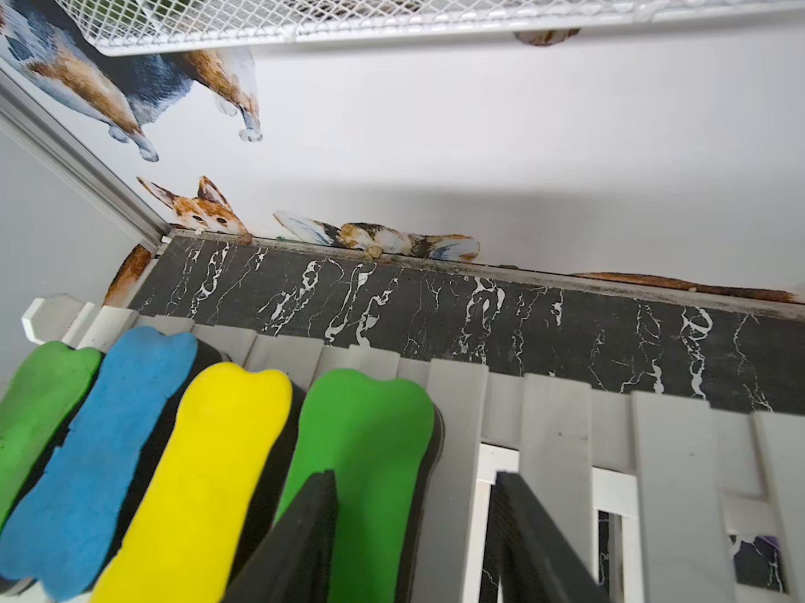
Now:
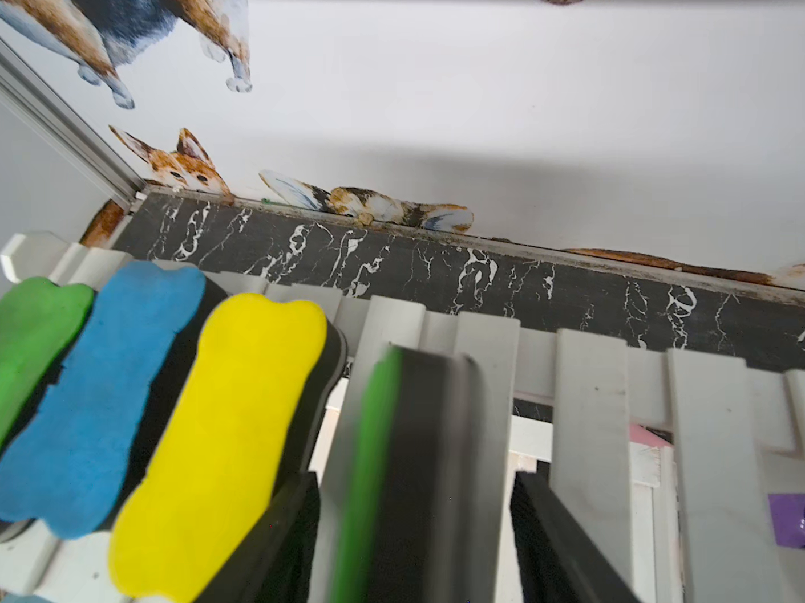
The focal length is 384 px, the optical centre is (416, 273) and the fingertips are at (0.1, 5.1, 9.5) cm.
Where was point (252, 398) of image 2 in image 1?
[220, 469]
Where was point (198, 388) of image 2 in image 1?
[173, 459]
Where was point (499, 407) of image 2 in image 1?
[464, 453]
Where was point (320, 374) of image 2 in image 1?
[285, 442]
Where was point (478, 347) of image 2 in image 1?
[446, 395]
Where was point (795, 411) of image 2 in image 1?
[761, 455]
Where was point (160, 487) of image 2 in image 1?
[135, 556]
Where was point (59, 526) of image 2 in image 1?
[52, 588]
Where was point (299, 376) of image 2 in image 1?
[263, 447]
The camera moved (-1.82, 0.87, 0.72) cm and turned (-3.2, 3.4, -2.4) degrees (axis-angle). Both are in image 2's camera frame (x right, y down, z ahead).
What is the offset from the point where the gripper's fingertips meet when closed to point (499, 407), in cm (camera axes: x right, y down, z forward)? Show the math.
Same point in image 1: (464, 453)
Lens distortion: small
Without the rotation = (464, 453) rotated by (3.2, -3.4, 2.4) degrees = (433, 428)
Disparity in x = 433 − 499 = -66 px
Pixels from centre = 433 − 416 = 17 px
Depth = (focal length × move right − pixels from centre × move ahead) ÷ disparity = (384 × (-1.82) − 17 × 0.72) ÷ (-66) = (-698.88 − 12.24) ÷ (-66) = -711.12 ÷ (-66) = 10.8 cm
Right of the camera ≈ 2.3 cm
Down from the camera ≈ 3.5 cm
From the fingertips = (right, down, depth) − fingertips = (2.3, 3.5, 10.8) − (0.1, 5.1, 9.5) = (2.2, -1.6, 1.3) cm
Between the fingers? no
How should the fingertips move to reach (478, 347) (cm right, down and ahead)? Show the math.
Same point in image 1: (446, 395)
Lens distortion: small
Without the rotation = (446, 395) rotated by (3.2, -3.4, 2.4) degrees = (418, 372)
Disparity in x = 418 − 478 = -60 px
Pixels from centre = 418 − 416 = 2 px
Depth = (focal length × move right − pixels from centre × move ahead) ÷ disparity = (384 × (-1.82) − 2 × 0.72) ÷ (-60) = (-698.88 − 1.44) ÷ (-60) = -700.32 ÷ (-60) = 11.7 cm
Right of the camera ≈ 1.9 cm
Down from the camera ≈ 2.1 cm
From the fingertips = (right, down, depth) − fingertips = (1.9, 2.1, 11.7) − (0.1, 5.1, 9.5) = (1.8, -3.0, 2.2) cm
Between the fingers? no
